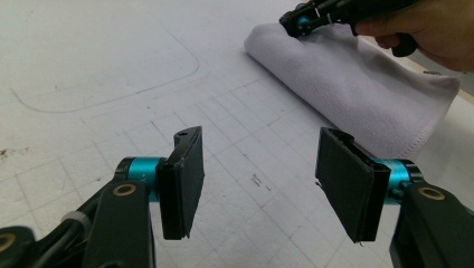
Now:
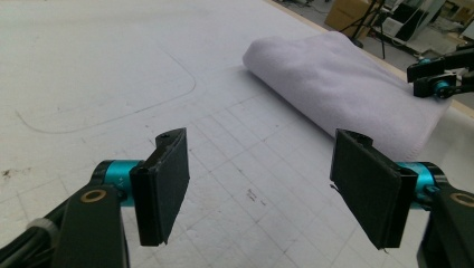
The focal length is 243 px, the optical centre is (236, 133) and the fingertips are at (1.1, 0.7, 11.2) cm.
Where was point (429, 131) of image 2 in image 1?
[433, 124]
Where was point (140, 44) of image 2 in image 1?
[140, 22]
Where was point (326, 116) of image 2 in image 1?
[326, 106]
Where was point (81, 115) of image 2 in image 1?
[79, 95]
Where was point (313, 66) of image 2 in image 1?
[315, 52]
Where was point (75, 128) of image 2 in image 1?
[74, 108]
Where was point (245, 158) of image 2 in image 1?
[250, 142]
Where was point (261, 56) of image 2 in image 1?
[262, 41]
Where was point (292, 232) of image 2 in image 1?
[297, 218]
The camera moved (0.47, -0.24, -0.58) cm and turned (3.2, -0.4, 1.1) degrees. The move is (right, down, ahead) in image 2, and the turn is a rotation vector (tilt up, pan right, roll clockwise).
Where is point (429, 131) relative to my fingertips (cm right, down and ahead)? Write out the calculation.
In image 1: (433, 124)
Lens distortion: small
With the camera's turn undone = (433, 124) rotated by (-3.2, 0.4, -1.1) degrees = (436, 134)
Shift in x = 436 − 429 = 7 px, too small to triangulate
Depth ≈ 21.6 cm
Right of the camera ≈ 17.4 cm
Down from the camera ≈ -0.2 cm
From the fingertips = (right, down, depth) − fingertips = (17.4, -0.2, 21.6) − (1.1, 0.7, 11.2) = (16.3, -0.9, 10.4) cm
Is that point where the fingertips would close? no
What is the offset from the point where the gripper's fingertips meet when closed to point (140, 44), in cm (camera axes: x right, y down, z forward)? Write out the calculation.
In image 1: (140, 22)
Lens distortion: small
With the camera's turn undone = (140, 22) rotated by (-3.2, 0.4, -1.1) degrees = (142, 40)
Shift in y = 40 − 44 = -4 px, too small to triangulate
Depth ≈ 27.2 cm
Right of the camera = (x − centre x) × depth / focal length = (140 − 236) × 27.2 / 243 = -10.7 cm
Down from the camera = (y − centre y) × depth / focal length = (44 − 133) × 27.2 / 243 = -10.0 cm
From the fingertips = (right, down, depth) − fingertips = (-10.7, -10.0, 27.2) − (1.1, 0.7, 11.2) = (-11.8, -10.7, 16.0) cm
Is that point where the fingertips would close? no
